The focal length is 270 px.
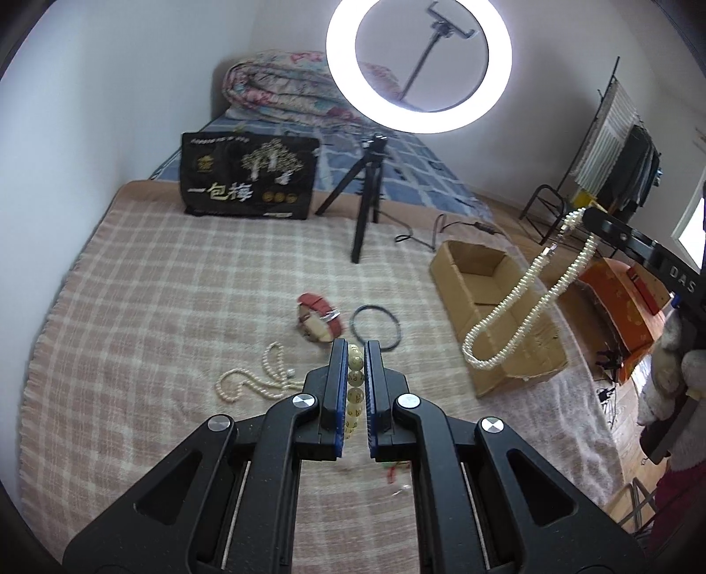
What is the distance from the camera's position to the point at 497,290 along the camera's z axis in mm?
478

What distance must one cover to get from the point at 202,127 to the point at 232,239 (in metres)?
0.749

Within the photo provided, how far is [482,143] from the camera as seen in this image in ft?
5.222

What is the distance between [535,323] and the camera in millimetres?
394

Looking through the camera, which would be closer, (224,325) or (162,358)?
(162,358)

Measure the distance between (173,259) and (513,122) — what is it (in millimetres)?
2103

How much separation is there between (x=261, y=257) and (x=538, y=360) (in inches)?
18.88

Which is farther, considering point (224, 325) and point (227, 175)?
point (227, 175)

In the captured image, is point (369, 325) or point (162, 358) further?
point (369, 325)

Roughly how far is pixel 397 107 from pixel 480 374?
1.227 ft

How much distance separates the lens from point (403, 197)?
693 mm

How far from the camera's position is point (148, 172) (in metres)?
0.492

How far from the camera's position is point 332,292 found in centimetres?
37.8

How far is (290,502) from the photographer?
40mm

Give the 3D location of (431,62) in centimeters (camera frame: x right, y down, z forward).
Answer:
(45.4, -125.7, 116.8)

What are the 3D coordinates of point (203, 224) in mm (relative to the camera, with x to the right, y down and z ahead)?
(-253, -91, 401)

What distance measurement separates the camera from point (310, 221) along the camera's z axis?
48.0 centimetres

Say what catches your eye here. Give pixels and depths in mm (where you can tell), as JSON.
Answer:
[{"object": "yellow bead bracelet", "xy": [355, 389]}, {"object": "open cardboard box", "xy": [512, 367]}, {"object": "black bangle", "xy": [376, 327]}, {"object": "red-strapped watch", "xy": [320, 316], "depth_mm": 286}, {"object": "black tripod", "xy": [366, 199], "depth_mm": 412}, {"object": "checked blanket", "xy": [177, 309], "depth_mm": 284}]
